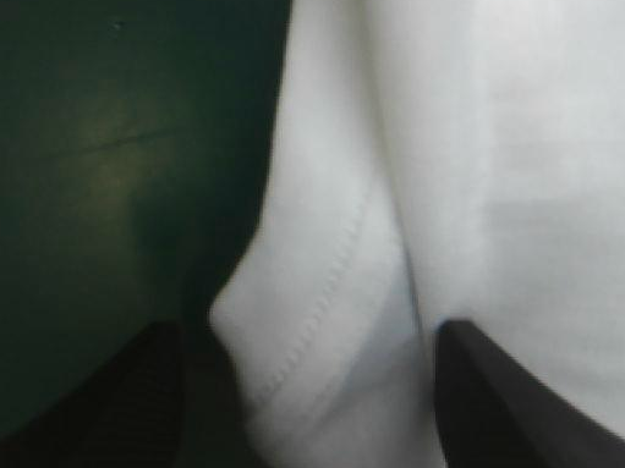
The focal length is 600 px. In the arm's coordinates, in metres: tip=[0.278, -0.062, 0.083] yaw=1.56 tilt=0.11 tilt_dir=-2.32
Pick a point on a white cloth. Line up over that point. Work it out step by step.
White cloth: at (491, 106)
Where the gripper would land: (316, 364)
Gap right in the image ≈ 0.031 m
Gap up in the image ≈ 0.050 m
Image right, in the arm's axes = (cos(yaw), sin(yaw)) = (cos(1.56), sin(1.56)) = (0.011, 1.000)
Image up, in the arm's axes = (-sin(yaw), cos(yaw)) = (-1.000, 0.011)
Move = gap right · image right + gap up · image up = 0.031 · (0.011, 1.000) + 0.050 · (-1.000, 0.011) = (-0.050, 0.032) m
Goal = tip + move = (0.278, -0.062) + (-0.050, 0.032) = (0.228, -0.030) m
Length of the move = √((-0.050)² + 0.032²) = 0.059 m
Already lined up (within 0.02 m)? 0.059 ≥ 0.02, so no
